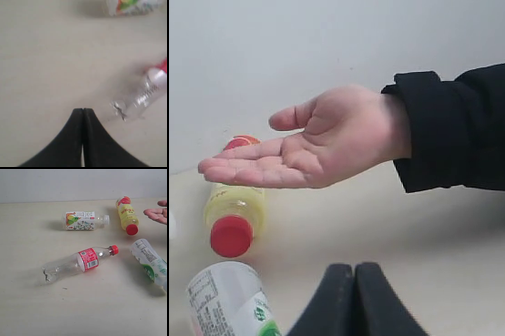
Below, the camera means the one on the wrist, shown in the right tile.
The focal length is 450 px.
**In the left-right direction, how far is the green-label bottle located at x=232, y=327 from the fingers?**
7.8 cm to the left, roughly.

**Does the end effector need a leftward or rightward shift to align with the yellow bottle located at x=236, y=211?**
Confirmed: left.

**vertical offset, wrist-cam image, gripper line to the green-label bottle located at x=232, y=327**
Move 13.1 cm down.

